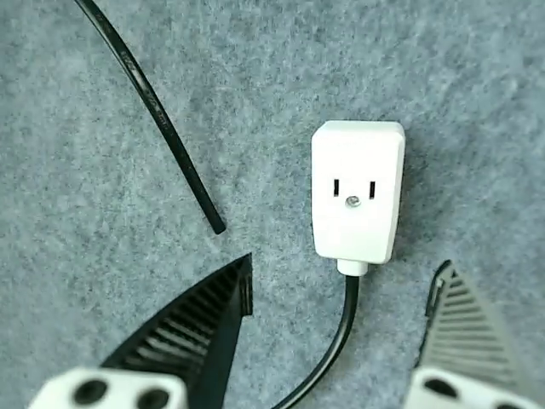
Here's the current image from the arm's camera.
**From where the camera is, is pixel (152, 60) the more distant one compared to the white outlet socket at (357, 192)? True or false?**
True.

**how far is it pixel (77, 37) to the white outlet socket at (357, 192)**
13.3 cm.

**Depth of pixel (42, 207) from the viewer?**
19.7 cm.

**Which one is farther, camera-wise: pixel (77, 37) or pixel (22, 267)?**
Pixel (22, 267).

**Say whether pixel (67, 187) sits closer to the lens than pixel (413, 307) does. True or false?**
False.

